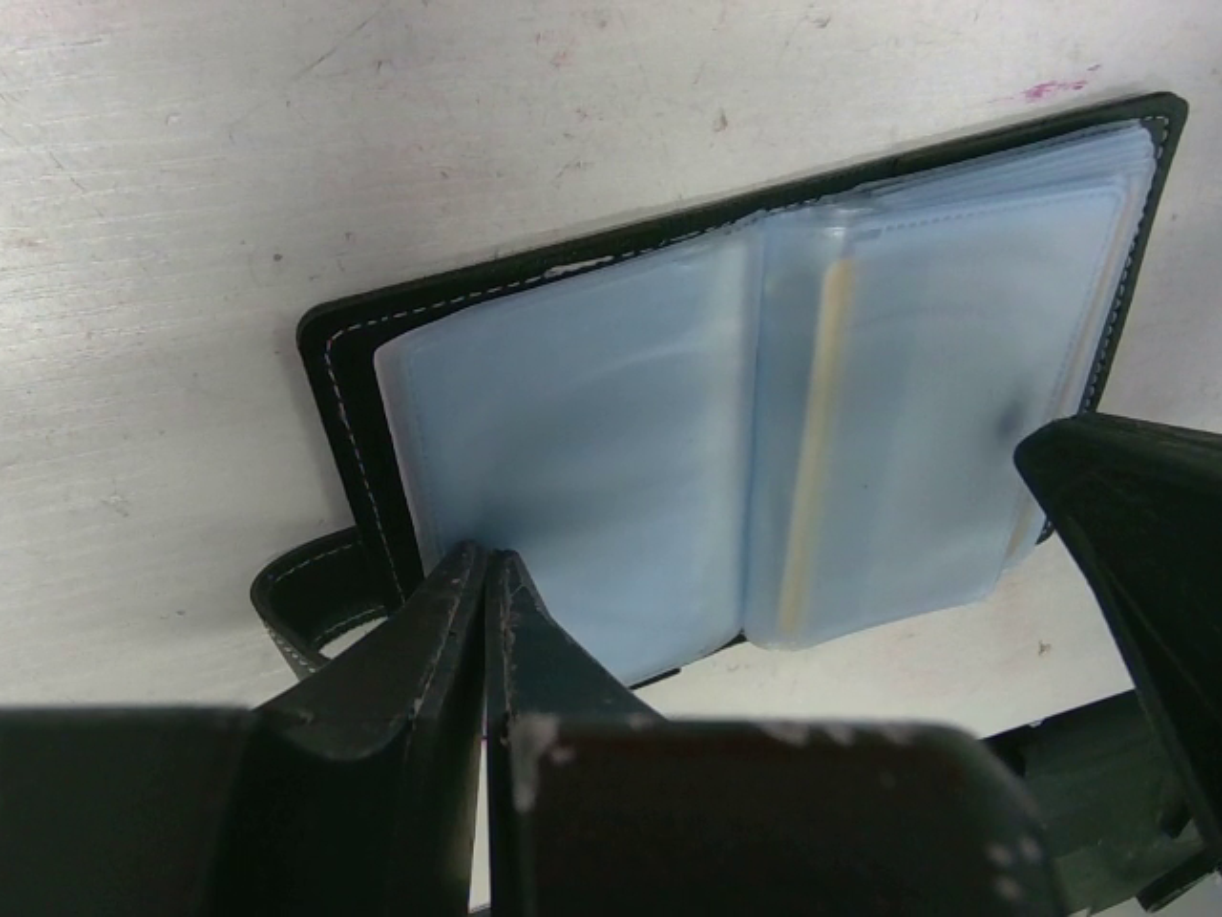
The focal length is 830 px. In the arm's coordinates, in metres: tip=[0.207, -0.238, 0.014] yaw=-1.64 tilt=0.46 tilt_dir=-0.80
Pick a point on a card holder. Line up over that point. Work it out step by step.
Card holder: at (718, 409)
Where the gripper would land: (475, 539)
Error right in the image ≈ 0.043 m
Error up in the image ≈ 0.024 m
Image right, in the arm's axes = (cos(yaw), sin(yaw)) = (cos(-1.64), sin(-1.64)) = (-0.069, -0.998)
Image up, in the arm's axes = (-sin(yaw), cos(yaw)) = (0.998, -0.069)
Move = error right * image right + error up * image up = 0.043 * (-0.069, -0.998) + 0.024 * (0.998, -0.069) = (0.021, -0.045) m
New position = tip + move = (0.207, -0.238) + (0.021, -0.045) = (0.228, -0.283) m
Distance to move = sqrt(0.021^2 + (-0.045)^2) = 0.050 m
Lined up before moving (within 0.02 m)? 0.050 >= 0.02, so no
